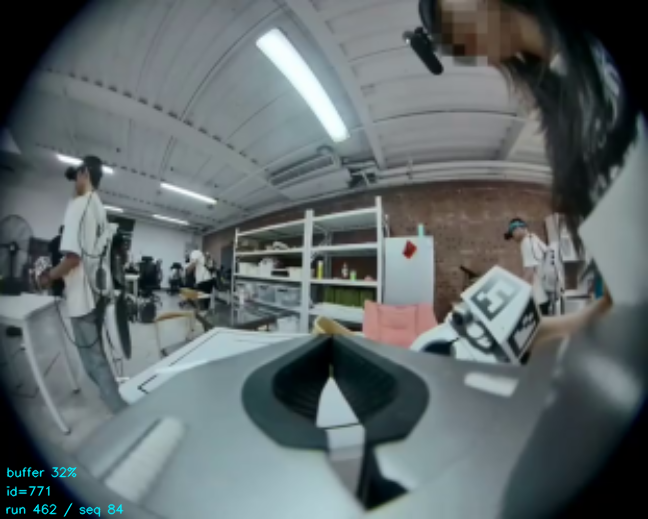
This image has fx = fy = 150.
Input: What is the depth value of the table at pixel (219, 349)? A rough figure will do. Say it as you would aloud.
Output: Forty-eight centimetres
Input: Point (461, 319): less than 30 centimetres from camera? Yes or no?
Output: Yes
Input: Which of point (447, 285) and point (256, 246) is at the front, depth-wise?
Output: Point (447, 285)
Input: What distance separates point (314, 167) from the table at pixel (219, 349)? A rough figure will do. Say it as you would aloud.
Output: Two hundred forty-two centimetres
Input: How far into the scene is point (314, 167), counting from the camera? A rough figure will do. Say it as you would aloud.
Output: Two hundred thirteen centimetres
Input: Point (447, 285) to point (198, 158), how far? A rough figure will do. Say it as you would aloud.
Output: Four hundred forty-two centimetres
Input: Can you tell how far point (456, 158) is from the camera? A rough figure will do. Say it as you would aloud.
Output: One hundred seventy-six centimetres
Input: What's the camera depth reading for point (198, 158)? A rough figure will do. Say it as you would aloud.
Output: One hundred ninety centimetres
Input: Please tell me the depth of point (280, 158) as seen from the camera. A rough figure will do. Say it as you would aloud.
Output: One hundred ninety-six centimetres
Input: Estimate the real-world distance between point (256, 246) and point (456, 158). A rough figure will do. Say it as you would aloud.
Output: Four hundred forty-five centimetres
